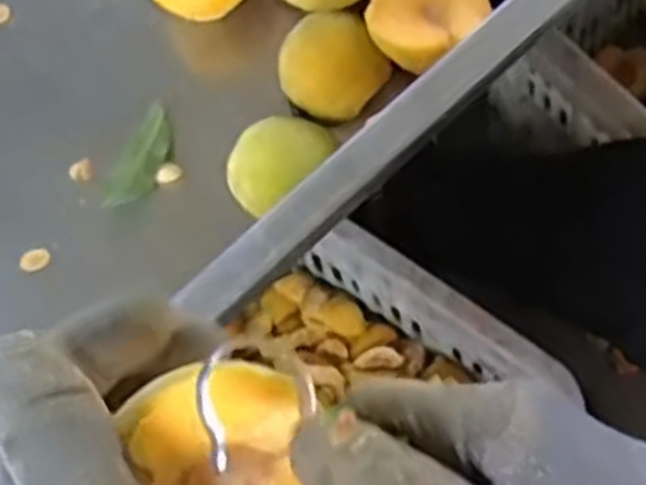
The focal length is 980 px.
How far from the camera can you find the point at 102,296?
0.52 meters

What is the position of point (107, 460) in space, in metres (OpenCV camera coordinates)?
(-0.052, 0.054, 0.248)

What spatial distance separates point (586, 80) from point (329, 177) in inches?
10.70

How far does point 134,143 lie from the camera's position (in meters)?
0.54

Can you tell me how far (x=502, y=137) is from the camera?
0.86 m

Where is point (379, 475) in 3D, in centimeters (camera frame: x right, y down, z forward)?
(1.4, 5.9, 24.4)

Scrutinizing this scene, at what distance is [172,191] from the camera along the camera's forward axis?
52.9 cm

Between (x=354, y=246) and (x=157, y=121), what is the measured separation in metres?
0.16

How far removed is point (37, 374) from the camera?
9.77 inches

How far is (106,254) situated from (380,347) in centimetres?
22.5

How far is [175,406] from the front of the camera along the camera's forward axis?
258mm

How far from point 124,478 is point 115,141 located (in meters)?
0.32

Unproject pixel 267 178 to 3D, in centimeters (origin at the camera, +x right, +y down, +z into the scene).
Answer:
(-2.6, -3.1, 51.5)

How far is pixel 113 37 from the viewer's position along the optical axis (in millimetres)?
570

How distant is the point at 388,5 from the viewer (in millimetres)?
517

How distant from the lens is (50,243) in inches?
21.04

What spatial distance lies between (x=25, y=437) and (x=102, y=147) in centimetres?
32.0
